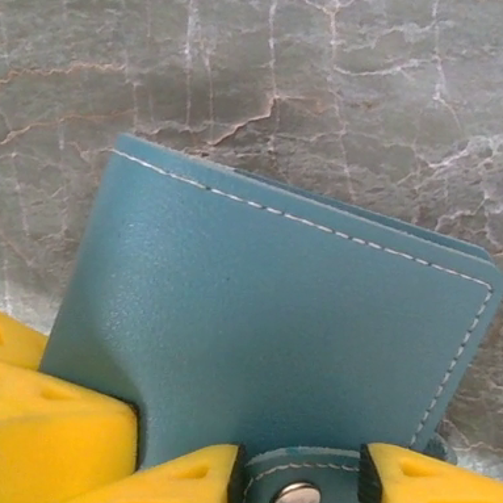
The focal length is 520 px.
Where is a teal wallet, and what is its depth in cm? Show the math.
Location: (290, 323)
Opposite edges: (57, 318), (430, 442)
Size in pixels = √((430 − 57)² + (442 − 318)²) = 393 px
Real size ≈ 7.0 cm
Depth = focal length × real size / size in pixels = 520 × 7.0 / 393 = 9.3 cm
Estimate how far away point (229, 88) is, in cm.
12.1
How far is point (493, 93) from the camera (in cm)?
10.5
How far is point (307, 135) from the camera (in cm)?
11.7
